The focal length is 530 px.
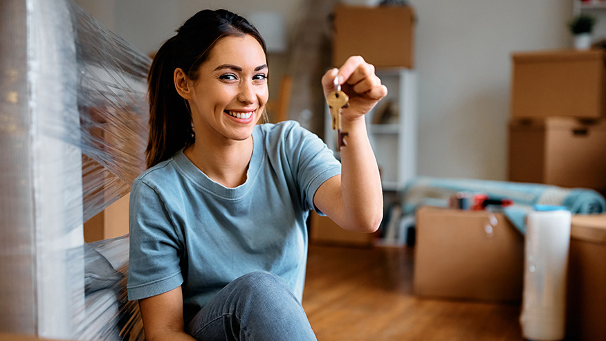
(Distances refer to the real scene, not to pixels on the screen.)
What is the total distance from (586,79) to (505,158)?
0.93 meters

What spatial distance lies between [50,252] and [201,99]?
37 centimetres

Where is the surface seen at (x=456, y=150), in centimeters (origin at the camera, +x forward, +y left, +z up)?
(384, -111, 14)

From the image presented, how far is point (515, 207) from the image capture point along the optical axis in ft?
7.00

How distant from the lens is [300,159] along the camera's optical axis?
102 centimetres

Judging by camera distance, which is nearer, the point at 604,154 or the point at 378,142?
the point at 604,154

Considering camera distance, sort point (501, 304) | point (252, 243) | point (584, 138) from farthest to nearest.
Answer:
point (584, 138) > point (501, 304) > point (252, 243)

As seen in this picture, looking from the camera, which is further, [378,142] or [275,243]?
[378,142]

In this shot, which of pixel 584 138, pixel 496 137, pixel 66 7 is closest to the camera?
pixel 66 7

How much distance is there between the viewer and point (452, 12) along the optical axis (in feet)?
12.4

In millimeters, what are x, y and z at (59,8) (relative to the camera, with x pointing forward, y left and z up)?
(713, 327, 217)

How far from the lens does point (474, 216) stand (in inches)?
84.4

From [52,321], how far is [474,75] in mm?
3534

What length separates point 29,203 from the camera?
0.65 metres

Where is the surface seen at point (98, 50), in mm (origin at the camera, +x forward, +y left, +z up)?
(879, 338, 198)

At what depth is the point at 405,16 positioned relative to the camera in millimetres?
3398

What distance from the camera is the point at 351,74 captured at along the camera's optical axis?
73cm

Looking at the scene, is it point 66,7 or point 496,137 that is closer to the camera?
point 66,7

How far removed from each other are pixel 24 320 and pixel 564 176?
2.90 metres

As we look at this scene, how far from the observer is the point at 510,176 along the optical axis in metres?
3.25

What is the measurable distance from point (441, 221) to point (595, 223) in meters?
0.58

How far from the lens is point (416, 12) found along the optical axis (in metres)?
3.85

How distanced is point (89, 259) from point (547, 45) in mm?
3506
